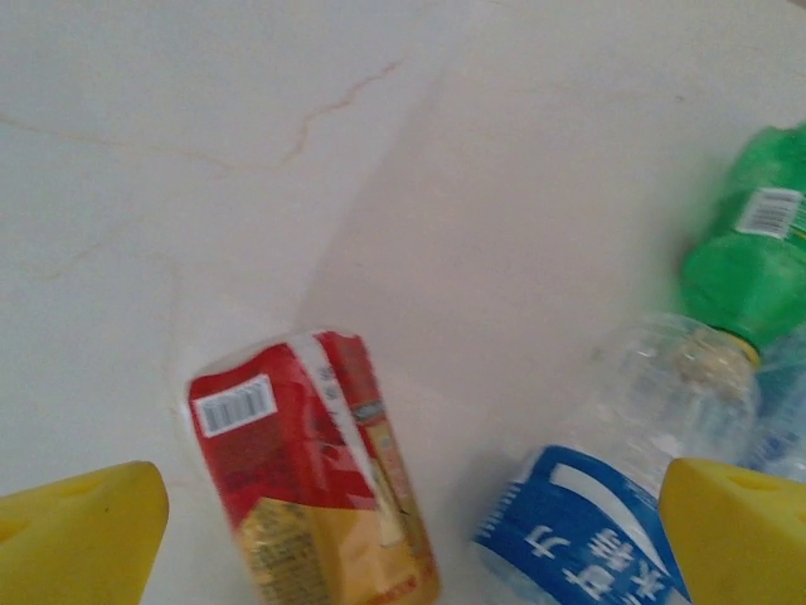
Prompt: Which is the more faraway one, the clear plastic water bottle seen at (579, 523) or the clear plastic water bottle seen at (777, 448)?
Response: the clear plastic water bottle seen at (777, 448)

